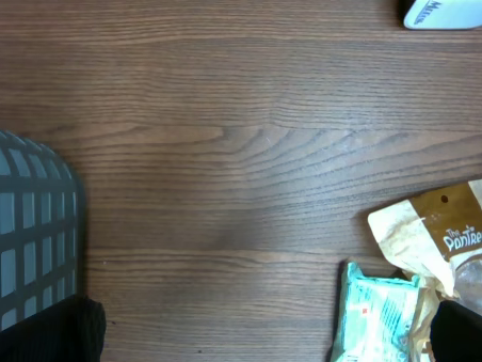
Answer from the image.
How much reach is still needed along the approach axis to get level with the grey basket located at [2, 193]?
around 10.6 cm
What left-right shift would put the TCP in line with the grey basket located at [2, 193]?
15.0 cm to the left
